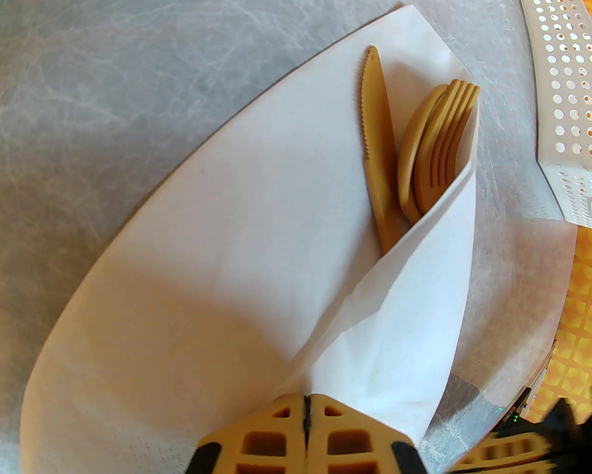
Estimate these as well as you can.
How far in front of the end effector tip, along its axis, is the utensils near (417,152) in centimeters?

Close to 3.1 centimeters.

Does aligning the hand with the utensils near (417,152) involve moving right? True or false?

True.

How big is the gap between the gripper tips and the paper napkin near (230,258) in centimeters?

The fingertips are 4.8 centimeters from the paper napkin near (230,258).

